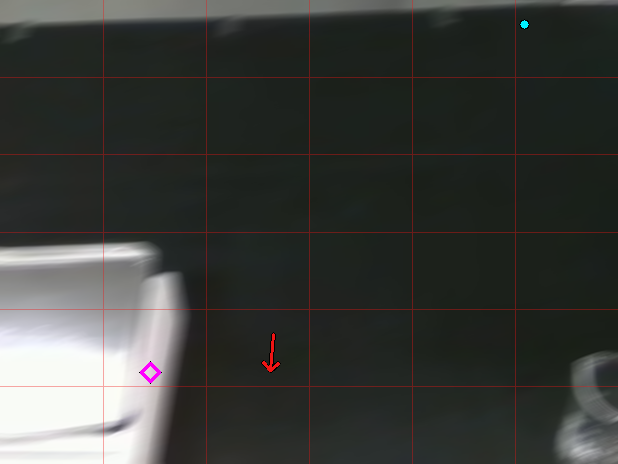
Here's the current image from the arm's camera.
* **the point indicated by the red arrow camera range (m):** 0.617
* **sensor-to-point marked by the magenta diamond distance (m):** 0.552
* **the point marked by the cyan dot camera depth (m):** 1.018
